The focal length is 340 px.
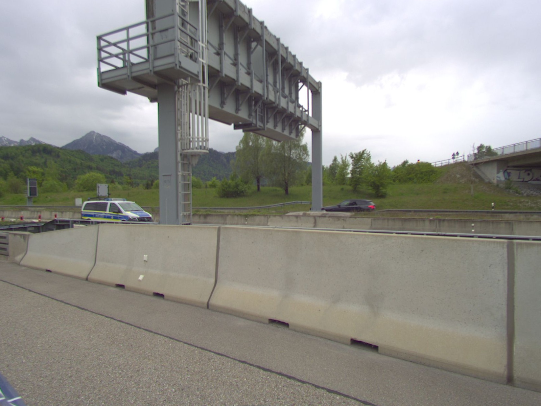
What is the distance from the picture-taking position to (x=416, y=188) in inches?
2119

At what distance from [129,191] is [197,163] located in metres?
73.8

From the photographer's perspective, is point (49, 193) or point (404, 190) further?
point (49, 193)

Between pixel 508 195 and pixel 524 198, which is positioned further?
pixel 508 195

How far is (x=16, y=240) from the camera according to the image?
30.5ft

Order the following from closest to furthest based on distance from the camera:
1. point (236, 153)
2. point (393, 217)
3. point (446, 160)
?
point (393, 217)
point (236, 153)
point (446, 160)

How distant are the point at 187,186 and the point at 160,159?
1.06m

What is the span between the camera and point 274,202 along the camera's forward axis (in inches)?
1915

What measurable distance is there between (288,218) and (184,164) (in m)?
14.2

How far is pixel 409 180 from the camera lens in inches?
2334

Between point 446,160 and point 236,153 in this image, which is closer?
point 236,153

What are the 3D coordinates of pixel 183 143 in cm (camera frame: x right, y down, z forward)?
(-241, -159, 925)

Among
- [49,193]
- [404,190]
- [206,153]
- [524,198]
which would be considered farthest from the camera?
[49,193]

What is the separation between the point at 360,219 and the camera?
21263 millimetres

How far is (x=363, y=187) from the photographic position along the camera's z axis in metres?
53.8

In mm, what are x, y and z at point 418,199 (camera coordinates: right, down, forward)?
(18313, -391, 42879)

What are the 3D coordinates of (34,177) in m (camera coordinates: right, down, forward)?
(-50.82, -5.38, 70.33)

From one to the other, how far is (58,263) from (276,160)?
43868mm

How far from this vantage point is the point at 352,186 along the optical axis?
52.9 meters

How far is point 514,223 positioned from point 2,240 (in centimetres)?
2239

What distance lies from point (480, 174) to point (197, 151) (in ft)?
198

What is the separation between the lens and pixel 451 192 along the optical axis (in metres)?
51.1

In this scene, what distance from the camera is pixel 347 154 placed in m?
53.2
